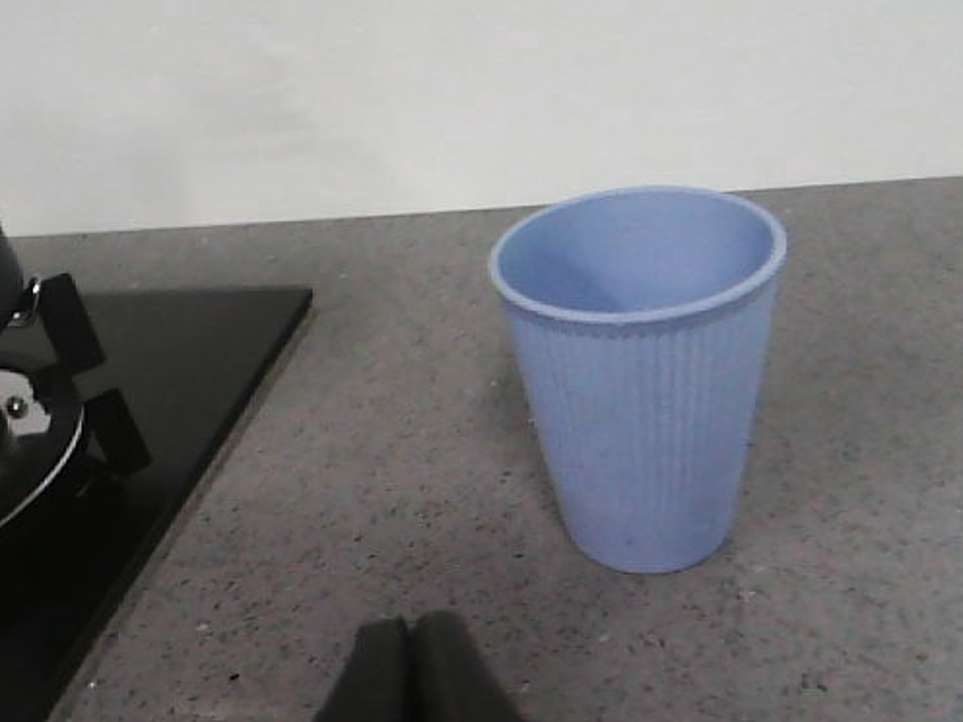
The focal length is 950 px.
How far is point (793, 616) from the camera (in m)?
0.29
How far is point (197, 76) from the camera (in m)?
0.58
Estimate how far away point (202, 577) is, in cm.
35.5
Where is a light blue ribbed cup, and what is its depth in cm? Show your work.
Position in the image: (639, 290)
Opposite edges: (581, 548), (651, 188)
Size in pixels = sqrt((651 - 581)^2 + (548 - 188)^2) = 367 px
Actual size ≈ 12.0 cm
Depth = focal length * actual size / size in pixels = 950 * 12.0 / 367 = 31.1 cm
